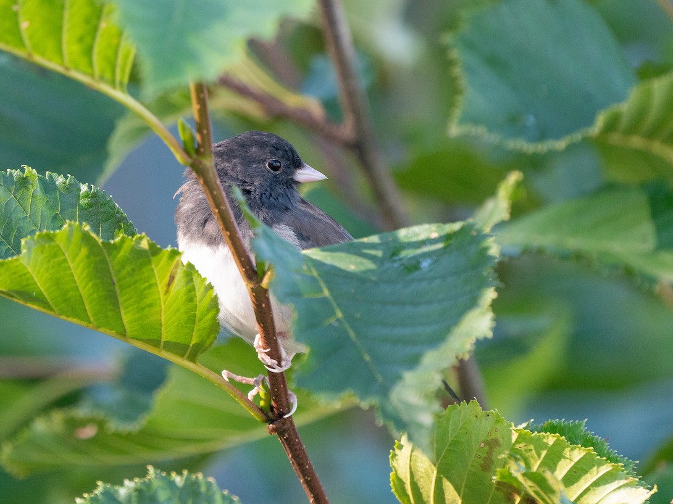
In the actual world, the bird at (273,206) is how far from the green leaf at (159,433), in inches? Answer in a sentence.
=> The distance of the bird at (273,206) from the green leaf at (159,433) is about 4.3 in.
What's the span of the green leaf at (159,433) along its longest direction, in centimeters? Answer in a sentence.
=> The length of the green leaf at (159,433) is about 13.7 cm.
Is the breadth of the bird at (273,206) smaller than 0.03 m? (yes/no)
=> No
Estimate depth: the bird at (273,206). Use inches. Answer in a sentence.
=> The bird at (273,206) appears at a camera distance of 18.7 in.
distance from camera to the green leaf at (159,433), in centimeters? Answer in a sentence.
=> The green leaf at (159,433) appears at a camera distance of 51.6 cm.
